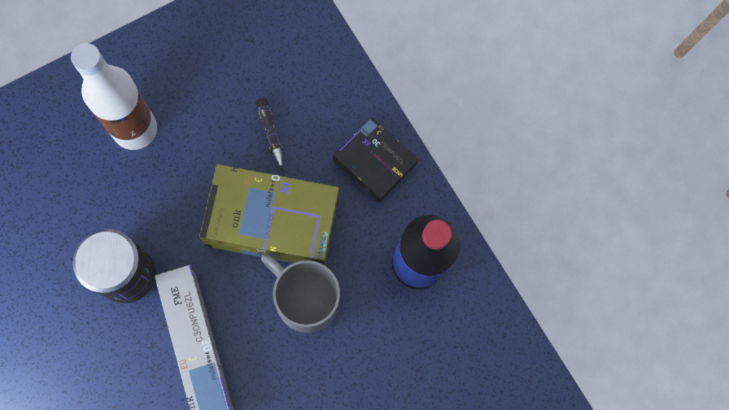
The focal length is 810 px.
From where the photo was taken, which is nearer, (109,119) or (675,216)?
(109,119)

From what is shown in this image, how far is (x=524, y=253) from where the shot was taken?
1911 mm

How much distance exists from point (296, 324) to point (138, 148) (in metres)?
0.330

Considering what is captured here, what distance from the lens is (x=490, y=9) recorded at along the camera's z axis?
2058 mm

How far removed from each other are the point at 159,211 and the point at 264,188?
154 millimetres

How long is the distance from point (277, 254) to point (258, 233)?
0.036 meters

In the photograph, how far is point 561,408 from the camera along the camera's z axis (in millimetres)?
1025

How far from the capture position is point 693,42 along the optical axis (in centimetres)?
196.5

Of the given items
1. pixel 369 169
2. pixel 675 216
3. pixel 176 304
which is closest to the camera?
pixel 176 304

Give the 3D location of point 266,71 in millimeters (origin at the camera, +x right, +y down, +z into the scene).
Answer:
(-134, -183, 1114)

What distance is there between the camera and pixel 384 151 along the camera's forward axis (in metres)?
1.066

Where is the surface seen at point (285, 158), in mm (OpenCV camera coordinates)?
(-105, -62, 1086)

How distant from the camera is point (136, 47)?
111.3cm

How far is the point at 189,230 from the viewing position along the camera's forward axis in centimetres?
105.6

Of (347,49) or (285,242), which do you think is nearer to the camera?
(285,242)

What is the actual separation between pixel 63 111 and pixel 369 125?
409 millimetres

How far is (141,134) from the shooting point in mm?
1040
